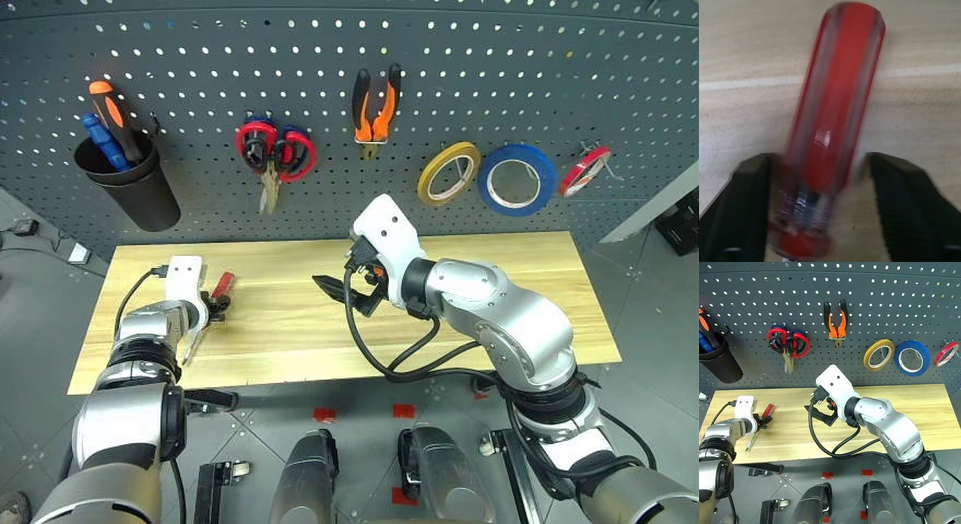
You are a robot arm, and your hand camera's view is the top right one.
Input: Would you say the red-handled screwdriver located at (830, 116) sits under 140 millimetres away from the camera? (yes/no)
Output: Yes
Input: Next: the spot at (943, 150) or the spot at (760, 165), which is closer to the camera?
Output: The spot at (760, 165)
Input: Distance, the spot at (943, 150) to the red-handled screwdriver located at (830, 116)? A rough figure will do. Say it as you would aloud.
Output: Forty-eight millimetres
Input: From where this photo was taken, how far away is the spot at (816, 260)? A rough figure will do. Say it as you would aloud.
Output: Ninety-nine millimetres
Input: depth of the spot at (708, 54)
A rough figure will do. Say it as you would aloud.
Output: One hundred nine millimetres
